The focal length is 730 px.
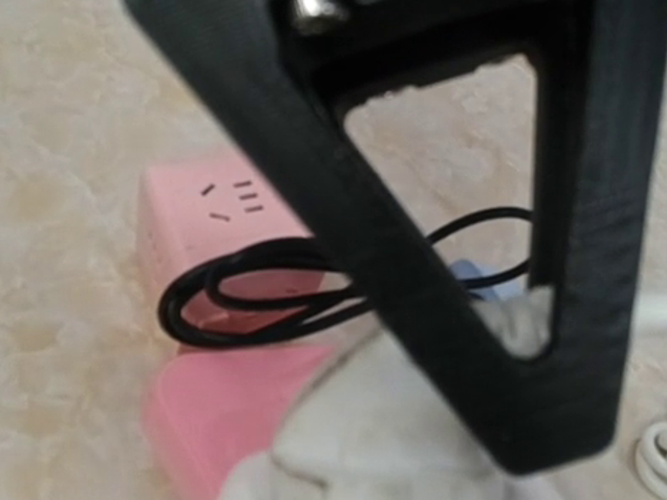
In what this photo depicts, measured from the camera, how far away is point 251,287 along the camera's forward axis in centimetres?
26.6

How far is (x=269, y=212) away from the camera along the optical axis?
0.281 m

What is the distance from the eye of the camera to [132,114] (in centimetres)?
37.2

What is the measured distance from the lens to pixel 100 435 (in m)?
0.273

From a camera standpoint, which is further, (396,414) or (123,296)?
(123,296)

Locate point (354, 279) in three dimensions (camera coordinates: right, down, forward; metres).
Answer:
(0.003, 0.003, 0.085)

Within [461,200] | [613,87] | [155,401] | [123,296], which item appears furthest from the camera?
[461,200]

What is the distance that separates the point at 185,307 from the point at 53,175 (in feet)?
0.419

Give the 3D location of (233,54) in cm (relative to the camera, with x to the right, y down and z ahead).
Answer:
(-1.1, -2.1, 7.6)

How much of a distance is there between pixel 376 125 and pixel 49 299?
206 millimetres

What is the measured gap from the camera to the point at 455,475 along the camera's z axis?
3.64 inches

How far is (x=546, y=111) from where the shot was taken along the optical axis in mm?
108

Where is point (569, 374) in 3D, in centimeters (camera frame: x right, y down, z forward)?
(2.9, 1.6, 8.6)

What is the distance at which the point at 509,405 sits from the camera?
8.8 centimetres

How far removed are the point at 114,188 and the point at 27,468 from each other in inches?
5.50

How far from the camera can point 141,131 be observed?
36.7 centimetres

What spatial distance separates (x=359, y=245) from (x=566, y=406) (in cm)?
3.3

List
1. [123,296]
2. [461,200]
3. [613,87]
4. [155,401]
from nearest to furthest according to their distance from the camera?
[613,87] < [155,401] < [123,296] < [461,200]

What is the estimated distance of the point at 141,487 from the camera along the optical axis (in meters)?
0.266

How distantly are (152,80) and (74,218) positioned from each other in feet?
0.339

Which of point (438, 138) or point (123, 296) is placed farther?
point (438, 138)

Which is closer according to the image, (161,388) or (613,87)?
(613,87)

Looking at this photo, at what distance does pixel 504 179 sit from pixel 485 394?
13.38 inches
